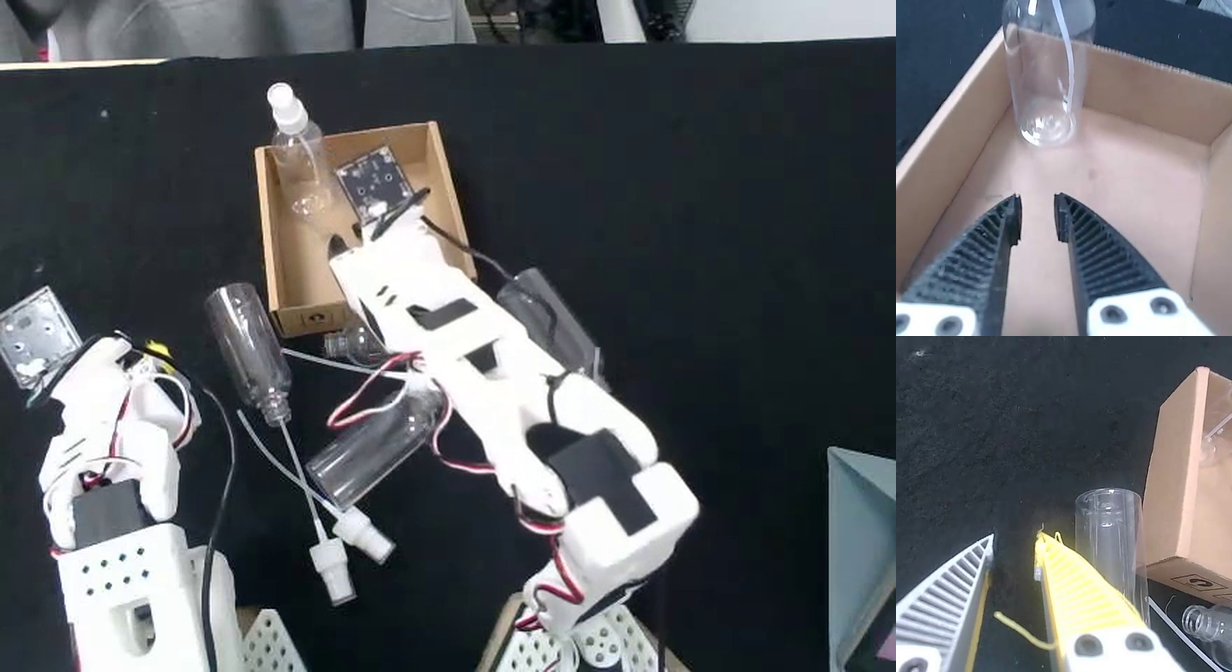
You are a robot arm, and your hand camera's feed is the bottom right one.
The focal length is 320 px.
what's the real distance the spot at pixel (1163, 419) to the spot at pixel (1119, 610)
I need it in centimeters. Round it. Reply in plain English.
I get 22cm.
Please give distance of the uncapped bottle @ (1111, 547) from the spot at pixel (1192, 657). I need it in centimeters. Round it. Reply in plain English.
Roughly 9cm.
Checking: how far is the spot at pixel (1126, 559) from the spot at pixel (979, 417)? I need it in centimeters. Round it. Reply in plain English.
~14cm
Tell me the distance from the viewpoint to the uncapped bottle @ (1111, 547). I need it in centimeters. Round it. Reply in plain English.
19cm.
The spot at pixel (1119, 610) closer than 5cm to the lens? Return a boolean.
False
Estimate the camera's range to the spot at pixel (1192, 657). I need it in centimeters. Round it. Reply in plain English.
It's 21cm away.
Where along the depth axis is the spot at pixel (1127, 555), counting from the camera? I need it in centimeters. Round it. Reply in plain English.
Close to 19cm.
